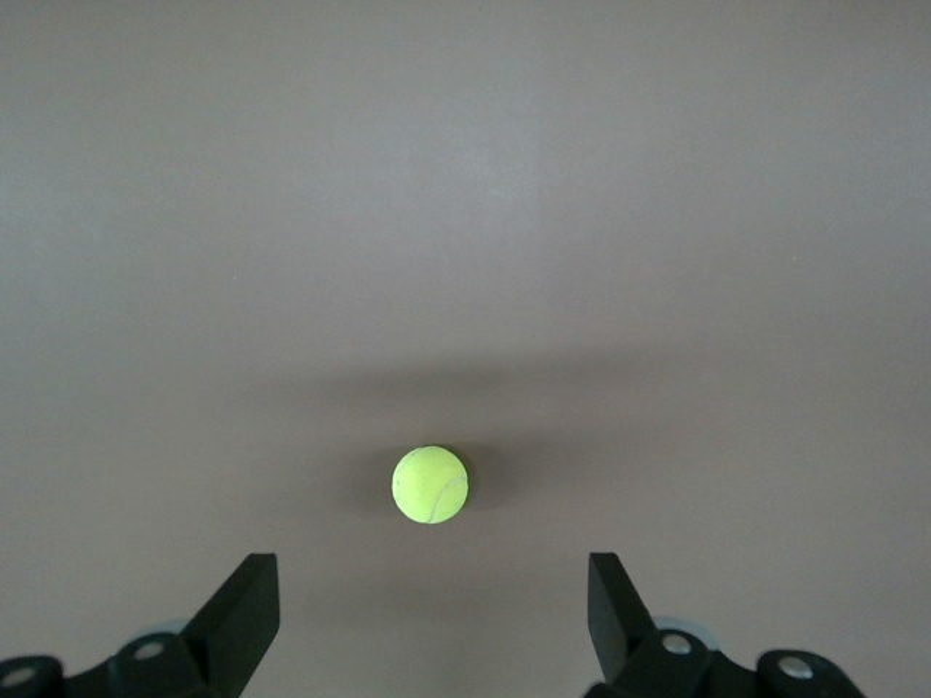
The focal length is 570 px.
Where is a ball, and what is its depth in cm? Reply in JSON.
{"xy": [431, 484], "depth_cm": 46.8}
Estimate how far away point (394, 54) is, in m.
0.45
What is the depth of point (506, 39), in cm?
44.8
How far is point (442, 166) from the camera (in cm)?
46.8
